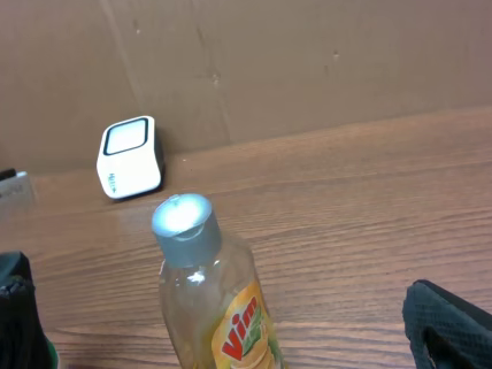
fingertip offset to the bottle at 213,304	Left by 0.7 cm, then down by 7.1 cm, then forward by 6.7 cm.
